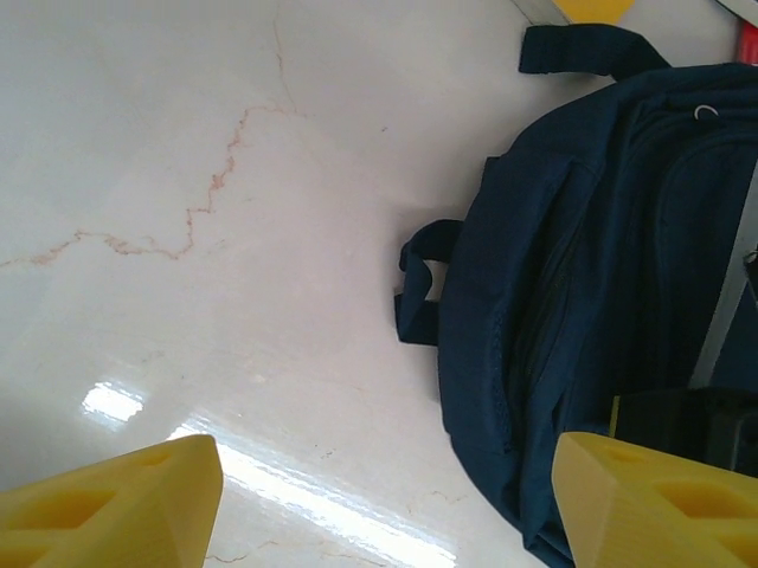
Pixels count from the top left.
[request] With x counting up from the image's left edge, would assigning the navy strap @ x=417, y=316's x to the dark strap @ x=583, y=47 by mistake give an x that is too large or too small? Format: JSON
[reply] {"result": "too small"}
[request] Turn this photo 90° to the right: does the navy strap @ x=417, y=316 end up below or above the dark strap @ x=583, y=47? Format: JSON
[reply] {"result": "above"}
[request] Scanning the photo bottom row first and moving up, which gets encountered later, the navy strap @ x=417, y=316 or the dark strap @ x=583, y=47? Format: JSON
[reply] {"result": "the dark strap"}
